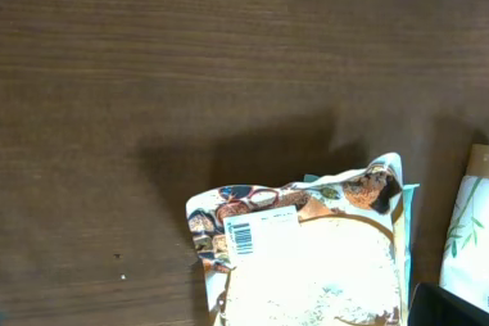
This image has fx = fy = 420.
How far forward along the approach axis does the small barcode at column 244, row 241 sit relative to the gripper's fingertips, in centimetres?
About 15.7 cm
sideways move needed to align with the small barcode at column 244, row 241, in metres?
Right 0.027 m
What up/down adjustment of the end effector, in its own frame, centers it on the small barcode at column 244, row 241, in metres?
Down 0.098 m
